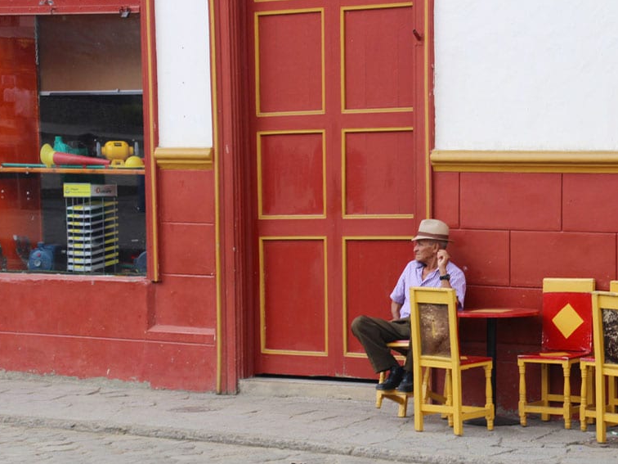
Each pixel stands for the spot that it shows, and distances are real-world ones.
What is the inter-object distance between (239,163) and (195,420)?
78.8 inches

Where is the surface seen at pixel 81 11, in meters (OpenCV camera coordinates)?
(-1.82, -1.77, 9.90)

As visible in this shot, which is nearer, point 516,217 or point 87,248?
point 516,217

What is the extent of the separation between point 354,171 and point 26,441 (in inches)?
119

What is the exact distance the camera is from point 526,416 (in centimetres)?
825

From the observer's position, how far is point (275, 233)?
944cm

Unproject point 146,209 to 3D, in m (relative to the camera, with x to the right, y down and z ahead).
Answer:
(-1.27, -0.18, 9.68)

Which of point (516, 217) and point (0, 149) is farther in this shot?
point (0, 149)

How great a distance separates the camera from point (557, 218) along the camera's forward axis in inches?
326

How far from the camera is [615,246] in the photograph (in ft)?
26.6

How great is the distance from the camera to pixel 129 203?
985cm

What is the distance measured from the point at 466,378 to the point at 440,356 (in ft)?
3.02

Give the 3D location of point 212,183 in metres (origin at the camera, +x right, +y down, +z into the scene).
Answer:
(-0.73, -0.37, 9.39)

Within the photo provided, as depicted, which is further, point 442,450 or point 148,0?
point 148,0

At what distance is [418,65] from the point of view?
28.3 ft

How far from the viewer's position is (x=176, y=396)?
940 centimetres

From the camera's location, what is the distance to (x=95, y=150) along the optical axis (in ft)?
32.9

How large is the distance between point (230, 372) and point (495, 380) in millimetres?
2136

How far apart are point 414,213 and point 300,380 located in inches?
62.3

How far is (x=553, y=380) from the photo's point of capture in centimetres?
836

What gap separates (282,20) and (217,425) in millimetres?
3075
